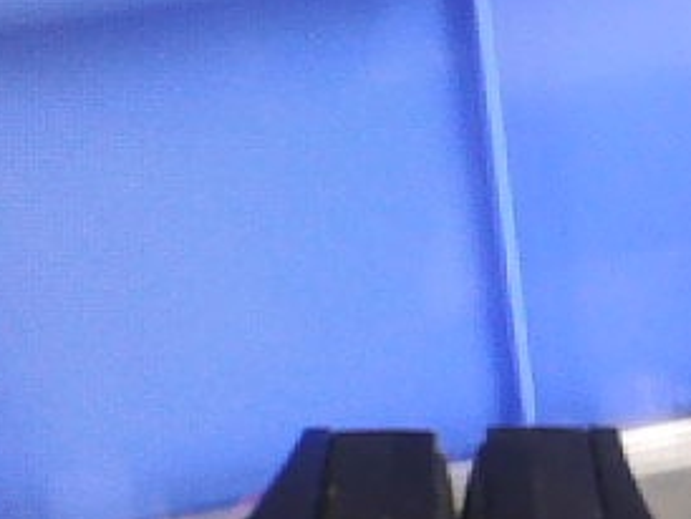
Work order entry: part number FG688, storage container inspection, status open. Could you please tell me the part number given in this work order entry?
The part number is FG688.

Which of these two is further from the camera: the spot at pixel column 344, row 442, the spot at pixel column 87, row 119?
The spot at pixel column 87, row 119.

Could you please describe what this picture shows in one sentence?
A close, slightly blurry view shows a smooth blue surface with a raised ridge or edge running down it, which looks like part of a plastic bin, with two dark gripper fingers at the bottom.

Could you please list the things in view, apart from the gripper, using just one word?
Bin

